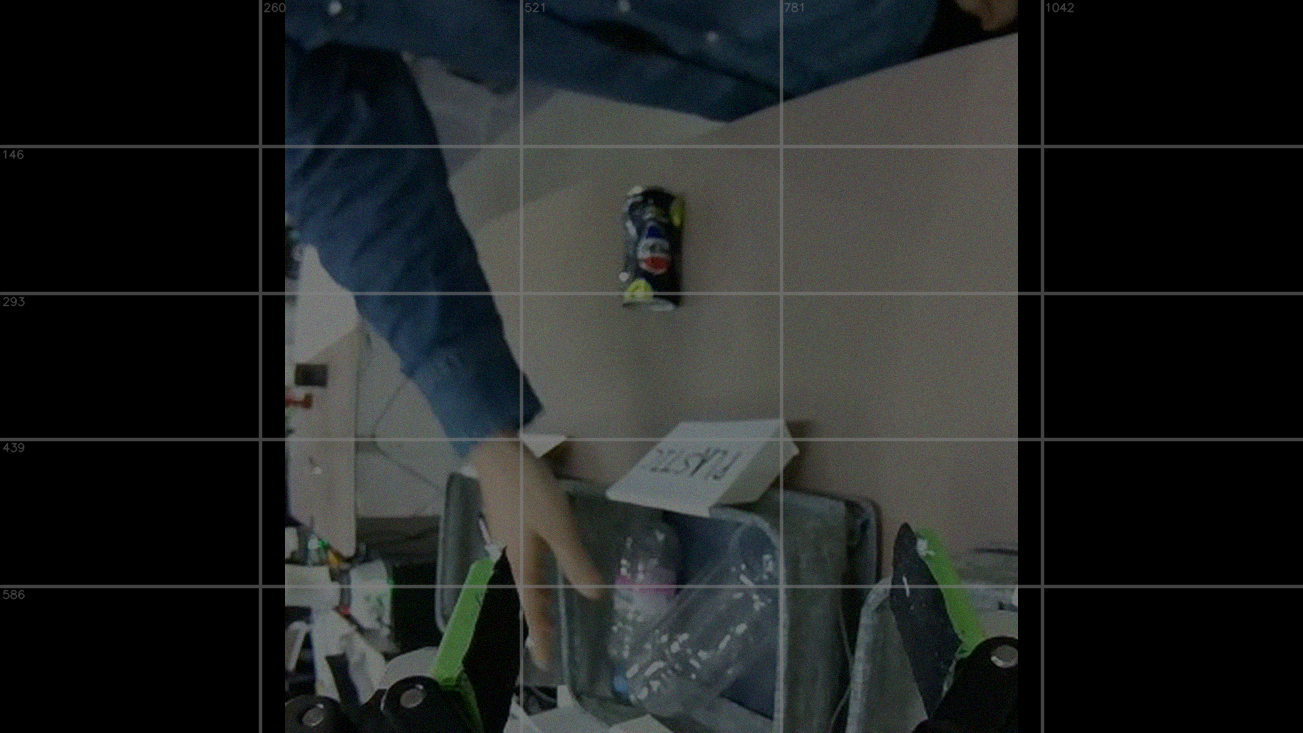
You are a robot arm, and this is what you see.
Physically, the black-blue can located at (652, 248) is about 11 cm in length.
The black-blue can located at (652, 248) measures 5 cm across.
